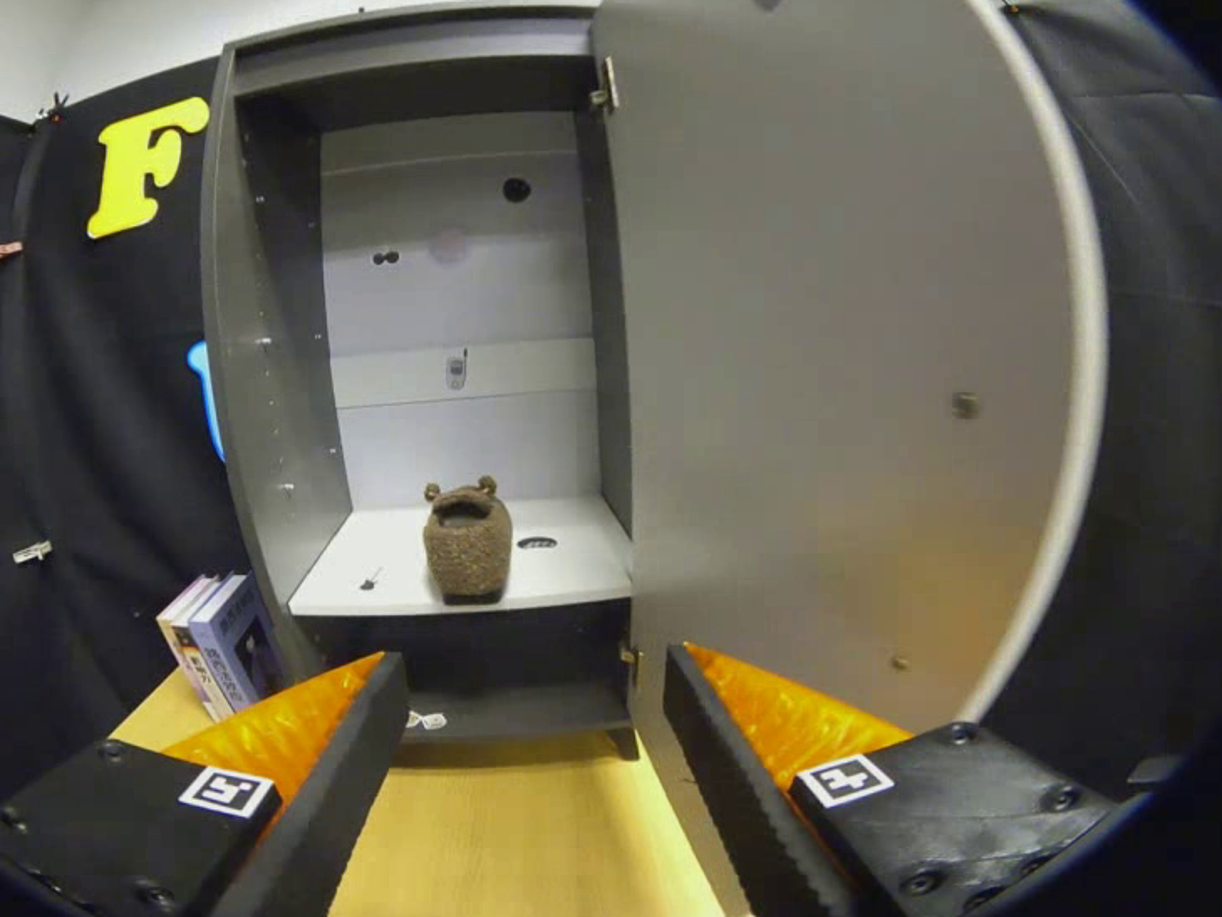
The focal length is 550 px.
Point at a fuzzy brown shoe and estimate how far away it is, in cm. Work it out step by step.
Position in the image: (468, 542)
Edge pixels: (425, 549), (512, 535)
Size in the image = sqrt((512 - 425)^2 + (549 - 535)^2) = 88 px
True size ≈ 7.9 cm
Depth = focal length * true size / size in the image = 550 * 7.9 / 88 = 49.4 cm
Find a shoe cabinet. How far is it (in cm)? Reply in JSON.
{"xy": [441, 354], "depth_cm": 69.0}
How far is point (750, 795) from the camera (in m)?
0.072
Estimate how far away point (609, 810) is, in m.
0.475
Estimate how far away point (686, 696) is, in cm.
11.8
